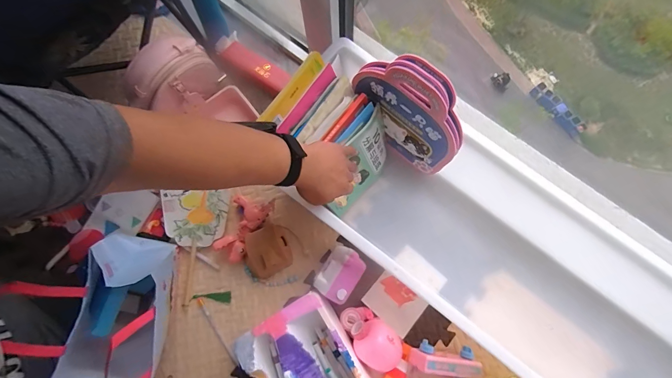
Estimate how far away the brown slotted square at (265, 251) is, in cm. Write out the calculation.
Edges: (267, 223), (267, 278)
True size: about 11.4 cm
Size in the image = 278 - 223 = 55 px
Focal length: about 340 px
Distance from the camera = focal length * true size / size in the image = 340 * 11.4 / 55 = 70.5 cm
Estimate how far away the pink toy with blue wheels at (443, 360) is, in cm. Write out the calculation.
Edges: (406, 353), (482, 365)
True size: about 14.1 cm
Size in the image = sqrt((482 - 406)^2 + (365 - 353)^2) = 77 px
Distance from the camera = focal length * true size / size in the image = 340 * 14.1 / 77 = 62.3 cm
